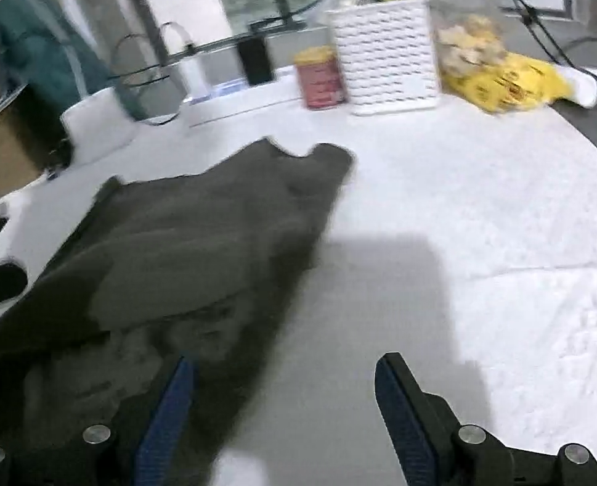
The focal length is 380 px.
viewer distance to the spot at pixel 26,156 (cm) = 47
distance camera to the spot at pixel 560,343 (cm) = 15
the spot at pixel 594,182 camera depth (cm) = 21
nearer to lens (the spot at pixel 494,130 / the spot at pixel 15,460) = spot at pixel 15,460
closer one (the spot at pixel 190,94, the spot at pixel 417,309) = spot at pixel 417,309
